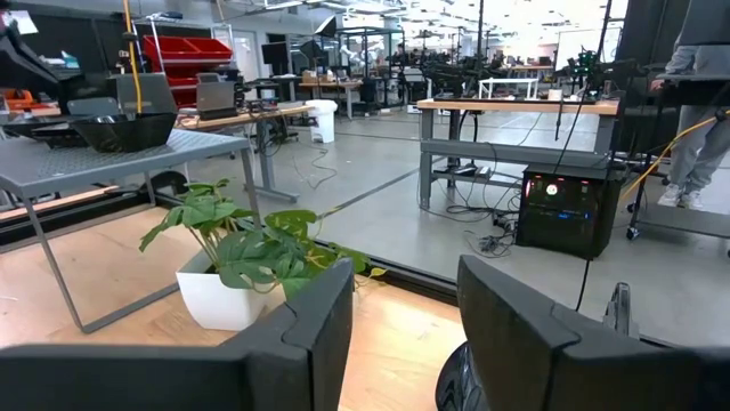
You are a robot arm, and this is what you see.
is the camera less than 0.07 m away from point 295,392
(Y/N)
Y
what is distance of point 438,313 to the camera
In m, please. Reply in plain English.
The camera sees point 438,313 at a depth of 0.37 m.
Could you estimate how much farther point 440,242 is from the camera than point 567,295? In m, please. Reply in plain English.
Seen from the camera, point 440,242 lies further off than point 567,295 by about 0.59 m.
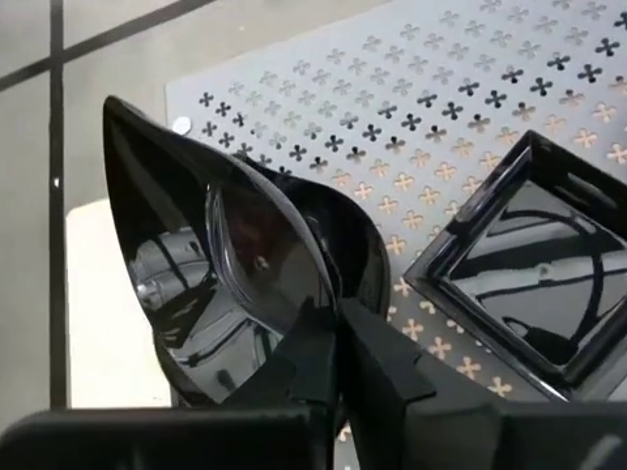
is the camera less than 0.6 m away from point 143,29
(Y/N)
N
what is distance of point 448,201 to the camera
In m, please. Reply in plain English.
The camera sees point 448,201 at a depth of 0.16 m.
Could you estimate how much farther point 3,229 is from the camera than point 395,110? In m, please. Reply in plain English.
Seen from the camera, point 3,229 lies further off than point 395,110 by about 1.11 m.
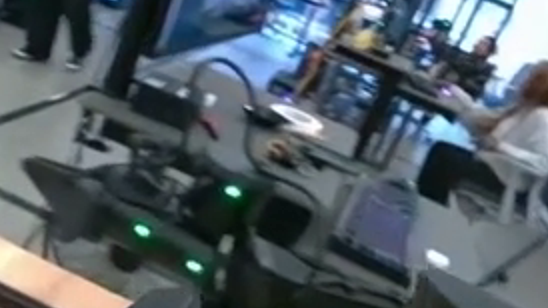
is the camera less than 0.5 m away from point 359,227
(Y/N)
N
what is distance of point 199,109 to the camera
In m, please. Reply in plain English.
The camera sees point 199,109 at a depth of 1.12 m.
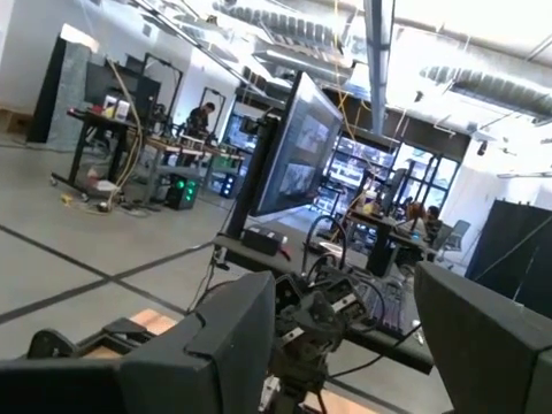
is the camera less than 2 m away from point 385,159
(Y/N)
N
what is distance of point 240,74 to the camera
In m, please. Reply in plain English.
The camera sees point 240,74 at a depth of 5.56 m.
